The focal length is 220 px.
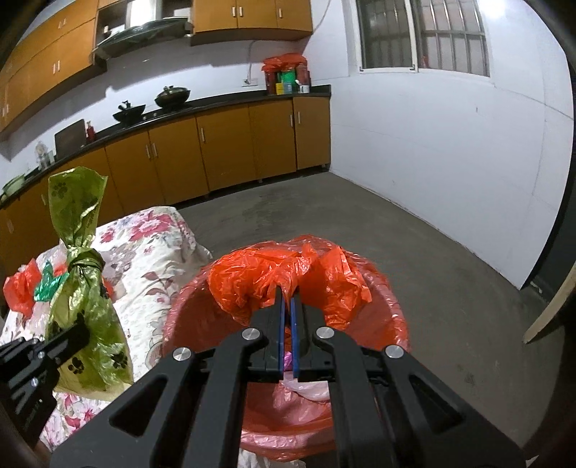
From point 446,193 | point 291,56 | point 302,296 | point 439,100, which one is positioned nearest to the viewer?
point 302,296

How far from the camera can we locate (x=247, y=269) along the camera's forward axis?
14.4cm

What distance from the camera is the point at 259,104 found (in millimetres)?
1536

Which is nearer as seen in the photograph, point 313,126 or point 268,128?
point 268,128

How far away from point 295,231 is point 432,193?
0.908 m

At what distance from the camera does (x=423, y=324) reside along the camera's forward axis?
0.692 meters

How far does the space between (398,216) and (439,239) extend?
0.337 m

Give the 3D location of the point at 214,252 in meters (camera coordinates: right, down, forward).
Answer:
(-0.406, 0.103, 1.188)

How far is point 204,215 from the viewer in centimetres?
155.7

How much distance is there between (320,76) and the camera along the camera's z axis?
1.719 metres

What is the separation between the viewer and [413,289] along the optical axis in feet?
2.770

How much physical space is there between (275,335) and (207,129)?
172.2 cm

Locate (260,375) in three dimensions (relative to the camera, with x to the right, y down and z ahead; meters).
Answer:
(-0.009, 0.048, 0.064)

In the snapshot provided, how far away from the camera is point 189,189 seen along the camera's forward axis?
1.631 m

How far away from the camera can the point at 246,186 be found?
1.924 m

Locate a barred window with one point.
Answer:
(425, 36)

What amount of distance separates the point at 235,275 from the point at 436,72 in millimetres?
1445

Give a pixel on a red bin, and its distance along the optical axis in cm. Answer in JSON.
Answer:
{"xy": [392, 317], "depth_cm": 22.1}

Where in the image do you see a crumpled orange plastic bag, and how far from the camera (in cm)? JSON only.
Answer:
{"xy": [252, 277], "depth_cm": 14.1}

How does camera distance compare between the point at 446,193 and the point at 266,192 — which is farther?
the point at 266,192
